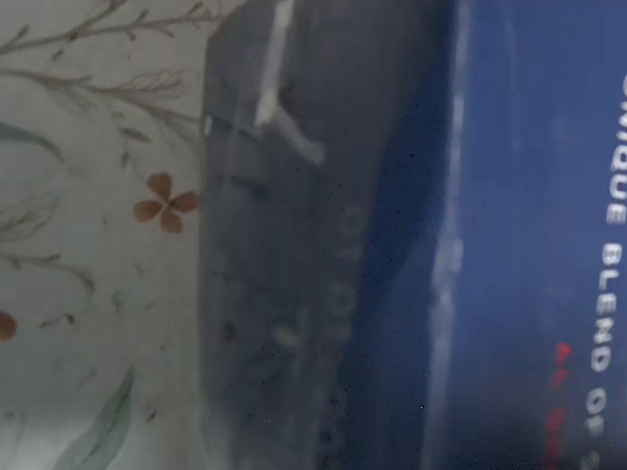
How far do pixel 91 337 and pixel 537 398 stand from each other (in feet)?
0.384

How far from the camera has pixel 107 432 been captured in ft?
0.524

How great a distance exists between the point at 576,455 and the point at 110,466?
12.1 centimetres

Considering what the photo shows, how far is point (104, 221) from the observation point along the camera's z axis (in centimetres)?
15.8

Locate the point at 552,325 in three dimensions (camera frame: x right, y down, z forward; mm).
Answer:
(30, 11, 70)

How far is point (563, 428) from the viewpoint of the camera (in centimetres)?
7.2

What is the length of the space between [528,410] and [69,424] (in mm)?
120

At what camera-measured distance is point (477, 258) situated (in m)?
0.063

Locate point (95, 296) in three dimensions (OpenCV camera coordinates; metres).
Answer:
(-0.049, 0.013, 0.158)

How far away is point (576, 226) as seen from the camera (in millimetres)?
70

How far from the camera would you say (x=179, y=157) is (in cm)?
16.5

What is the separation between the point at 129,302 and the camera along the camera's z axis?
161 millimetres

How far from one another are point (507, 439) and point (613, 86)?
0.045 m

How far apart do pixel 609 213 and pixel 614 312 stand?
0.013m

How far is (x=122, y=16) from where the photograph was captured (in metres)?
0.158

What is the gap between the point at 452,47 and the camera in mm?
59

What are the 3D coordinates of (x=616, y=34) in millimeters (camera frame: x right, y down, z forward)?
(40, -25, 69)
